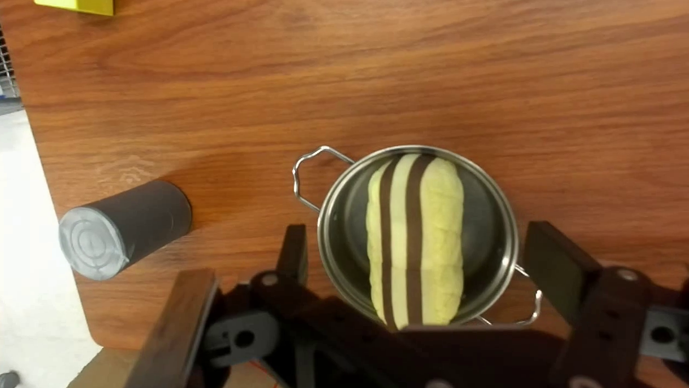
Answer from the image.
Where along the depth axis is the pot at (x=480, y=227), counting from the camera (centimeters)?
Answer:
22.4 centimeters
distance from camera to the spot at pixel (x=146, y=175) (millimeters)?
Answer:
277 millimeters
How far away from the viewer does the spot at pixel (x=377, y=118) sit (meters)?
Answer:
0.226 meters
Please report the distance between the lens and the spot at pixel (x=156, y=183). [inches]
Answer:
10.5 inches
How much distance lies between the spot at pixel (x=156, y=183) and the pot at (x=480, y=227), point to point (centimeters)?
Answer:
20.7 centimeters
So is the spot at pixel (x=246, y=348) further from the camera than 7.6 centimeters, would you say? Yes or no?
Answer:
yes
